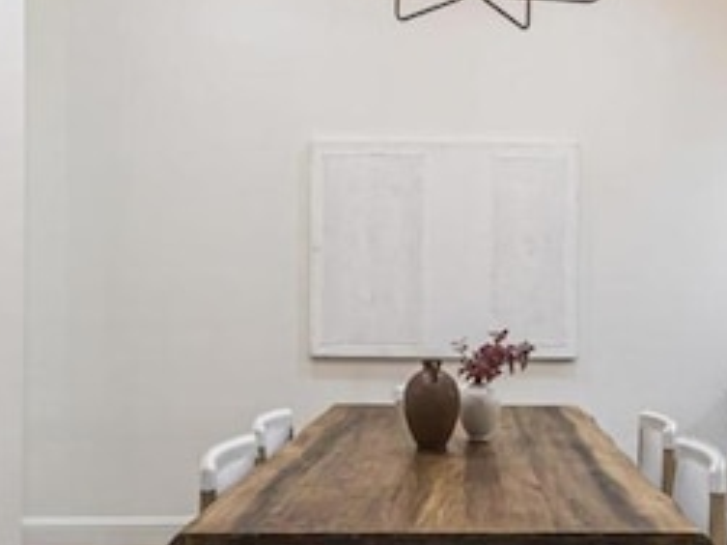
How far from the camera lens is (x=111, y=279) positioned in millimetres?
5009

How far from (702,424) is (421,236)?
1630 mm

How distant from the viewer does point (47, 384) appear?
16.5 ft

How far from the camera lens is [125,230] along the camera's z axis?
5.01 metres

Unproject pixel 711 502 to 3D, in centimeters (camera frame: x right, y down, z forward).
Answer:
(77, 51, 219)

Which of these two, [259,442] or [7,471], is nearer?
[259,442]

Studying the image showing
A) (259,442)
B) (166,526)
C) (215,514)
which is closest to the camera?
(215,514)

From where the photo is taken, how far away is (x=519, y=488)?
2.18 metres

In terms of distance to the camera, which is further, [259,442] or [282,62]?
[282,62]

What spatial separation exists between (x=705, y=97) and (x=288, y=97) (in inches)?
78.5

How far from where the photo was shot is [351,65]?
4966 millimetres

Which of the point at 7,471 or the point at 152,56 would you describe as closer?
the point at 7,471

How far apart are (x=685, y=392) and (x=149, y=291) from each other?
258 centimetres

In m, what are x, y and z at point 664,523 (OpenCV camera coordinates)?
(0.55, 0.46, 1.82)

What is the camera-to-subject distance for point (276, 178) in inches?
196

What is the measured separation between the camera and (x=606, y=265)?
4.85 metres

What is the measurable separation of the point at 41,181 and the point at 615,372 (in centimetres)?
283

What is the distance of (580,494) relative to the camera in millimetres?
2103

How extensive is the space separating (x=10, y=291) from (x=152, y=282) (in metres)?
0.93

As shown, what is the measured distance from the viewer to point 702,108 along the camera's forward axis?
4851 mm

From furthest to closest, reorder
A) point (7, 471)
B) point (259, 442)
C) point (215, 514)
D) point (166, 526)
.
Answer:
point (166, 526), point (7, 471), point (259, 442), point (215, 514)

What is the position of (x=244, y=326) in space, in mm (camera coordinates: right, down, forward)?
(-538, 256, 4966)

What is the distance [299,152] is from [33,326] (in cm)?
146
